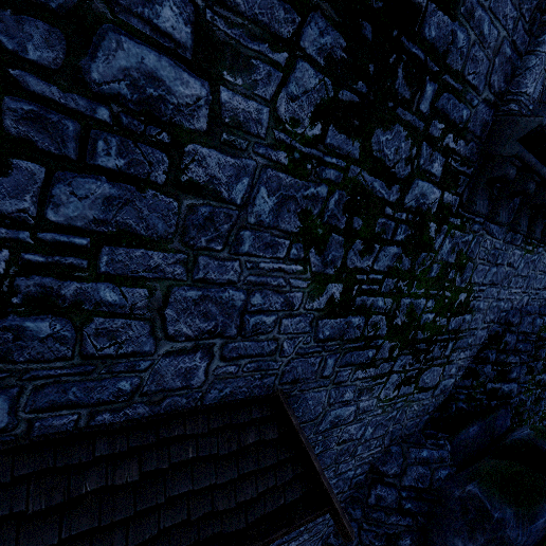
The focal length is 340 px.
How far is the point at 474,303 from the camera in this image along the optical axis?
6.63 meters

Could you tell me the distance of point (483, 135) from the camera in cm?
465

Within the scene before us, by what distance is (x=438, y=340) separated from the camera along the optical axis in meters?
6.33

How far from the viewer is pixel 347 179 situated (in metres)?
3.56

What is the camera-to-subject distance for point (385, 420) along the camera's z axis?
20.7 feet

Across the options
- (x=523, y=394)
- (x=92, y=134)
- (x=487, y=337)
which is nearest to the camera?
(x=92, y=134)

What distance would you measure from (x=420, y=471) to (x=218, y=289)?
645 centimetres

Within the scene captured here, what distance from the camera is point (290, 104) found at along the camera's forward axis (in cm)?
288

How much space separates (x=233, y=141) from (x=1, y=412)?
2667 mm

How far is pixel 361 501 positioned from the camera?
675cm

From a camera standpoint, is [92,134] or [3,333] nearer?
[92,134]

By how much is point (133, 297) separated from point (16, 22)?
71.4 inches

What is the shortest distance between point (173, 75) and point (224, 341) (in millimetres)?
2343

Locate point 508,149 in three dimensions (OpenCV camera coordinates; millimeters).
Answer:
(3177, -1665, 4451)

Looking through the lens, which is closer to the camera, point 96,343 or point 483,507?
point 96,343

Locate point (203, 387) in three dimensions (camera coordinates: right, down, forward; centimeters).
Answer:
(-71, 118, 353)

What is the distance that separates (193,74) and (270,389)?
3357 mm

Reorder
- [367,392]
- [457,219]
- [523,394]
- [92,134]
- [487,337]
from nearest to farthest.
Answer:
[92,134] → [457,219] → [367,392] → [487,337] → [523,394]

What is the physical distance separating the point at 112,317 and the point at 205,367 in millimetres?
1105

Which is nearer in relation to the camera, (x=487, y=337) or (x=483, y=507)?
(x=483, y=507)

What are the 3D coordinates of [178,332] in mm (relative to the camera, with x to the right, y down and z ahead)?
(-860, 542, 3119)

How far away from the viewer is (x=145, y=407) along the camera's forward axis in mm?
3228

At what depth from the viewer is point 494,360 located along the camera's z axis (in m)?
8.05
